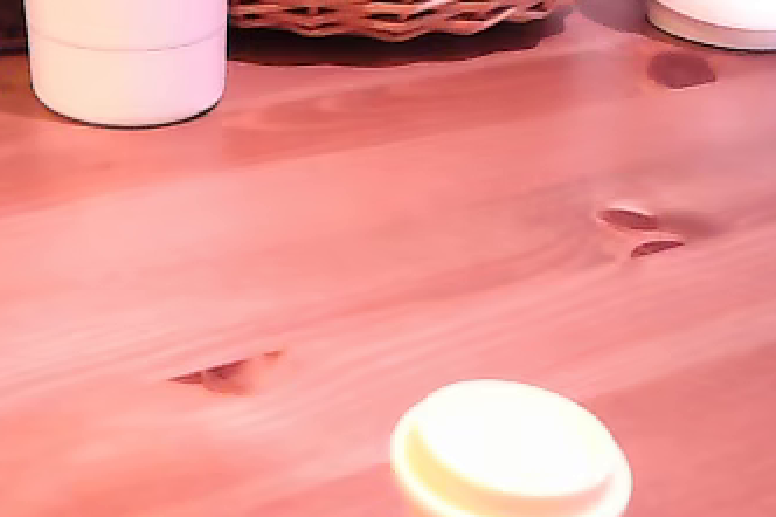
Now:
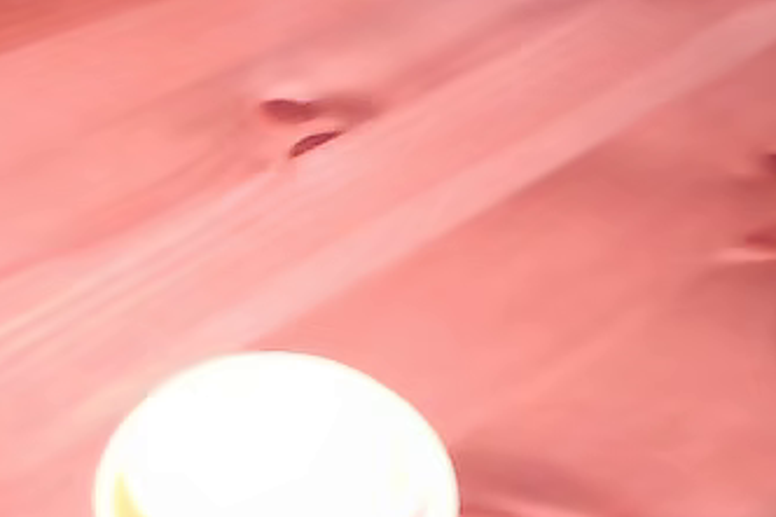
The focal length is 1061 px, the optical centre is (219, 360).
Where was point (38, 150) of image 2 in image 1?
[402, 220]
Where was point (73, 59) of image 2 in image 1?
[431, 157]
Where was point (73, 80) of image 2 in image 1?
[431, 173]
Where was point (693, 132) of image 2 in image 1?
out of view
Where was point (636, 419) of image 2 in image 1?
out of view
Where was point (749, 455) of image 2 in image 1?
out of view
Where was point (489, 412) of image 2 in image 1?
out of view
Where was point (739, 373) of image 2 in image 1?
out of view
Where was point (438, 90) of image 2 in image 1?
out of view
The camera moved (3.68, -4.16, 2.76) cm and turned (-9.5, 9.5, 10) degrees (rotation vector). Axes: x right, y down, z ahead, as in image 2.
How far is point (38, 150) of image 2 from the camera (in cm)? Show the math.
In image 1: (402, 220)
Lens distortion: small
Corrected for the turn = (402, 220) rotated by (9.5, -9.5, -10) degrees = (185, 23)
Disparity in x = 185 - 38 = 147 px
Pixels from centre = 185 - 219 = -34 px
Depth = (focal length × move right - pixels from centre × move ahead) / disparity = (1061 × 3.68 - (-34) × 2.76) / 147 = (3904.48 - (-93.84)) / 147 = 3998.32 / 147 = 27.2 cm
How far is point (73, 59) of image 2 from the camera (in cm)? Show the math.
In image 1: (431, 157)
Lens distortion: small
Corrected for the turn = (431, 157) rotated by (9.5, -9.5, -10) degrees = (204, -48)
Disparity in x = 204 - 73 = 131 px
Pixels from centre = 204 - 219 = -15 px
Depth = (focal length × move right - pixels from centre × move ahead) / disparity = (1061 × 3.68 - (-15) × 2.76) / 131 = (3904.48 - (-41.4)) / 131 = 3945.88 / 131 = 30.1 cm
